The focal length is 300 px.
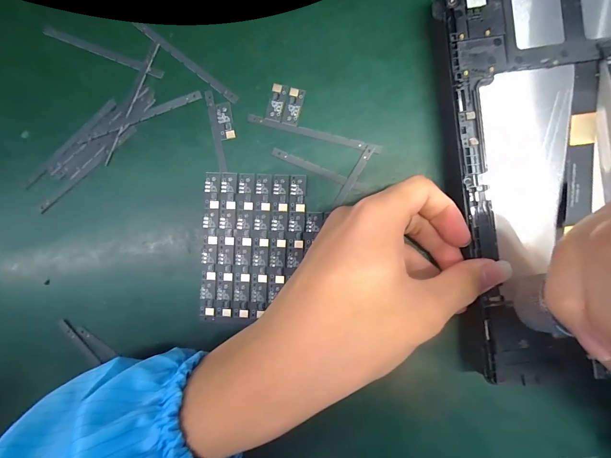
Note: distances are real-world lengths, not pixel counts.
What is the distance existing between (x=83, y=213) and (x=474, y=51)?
283mm

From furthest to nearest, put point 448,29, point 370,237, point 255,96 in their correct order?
point 255,96, point 448,29, point 370,237

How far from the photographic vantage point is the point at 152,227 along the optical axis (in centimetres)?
21.4

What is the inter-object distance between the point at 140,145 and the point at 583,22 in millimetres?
292

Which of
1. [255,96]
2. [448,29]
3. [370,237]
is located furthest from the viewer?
[255,96]

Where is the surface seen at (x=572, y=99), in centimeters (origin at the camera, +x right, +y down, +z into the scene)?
(15.9, -7.7, 17.6)

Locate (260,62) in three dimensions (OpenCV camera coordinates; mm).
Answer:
(-32, -120, 213)

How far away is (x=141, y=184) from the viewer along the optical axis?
215mm

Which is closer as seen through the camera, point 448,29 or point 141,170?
point 448,29

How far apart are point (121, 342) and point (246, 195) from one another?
0.468 ft

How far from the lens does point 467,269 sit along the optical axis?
0.161 m

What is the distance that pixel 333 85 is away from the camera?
20.8 centimetres

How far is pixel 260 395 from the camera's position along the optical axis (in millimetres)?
128

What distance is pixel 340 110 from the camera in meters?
0.207

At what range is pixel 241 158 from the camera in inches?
8.32

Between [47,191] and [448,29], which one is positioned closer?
[448,29]

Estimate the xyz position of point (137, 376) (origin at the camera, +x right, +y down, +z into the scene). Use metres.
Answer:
(-0.084, 0.074, 0.149)

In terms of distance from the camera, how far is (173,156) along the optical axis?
21.4cm

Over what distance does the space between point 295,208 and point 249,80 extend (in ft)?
0.322

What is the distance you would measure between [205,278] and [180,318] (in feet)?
0.114

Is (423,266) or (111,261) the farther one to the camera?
(111,261)

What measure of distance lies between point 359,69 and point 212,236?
15.6 cm

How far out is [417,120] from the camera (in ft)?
0.677
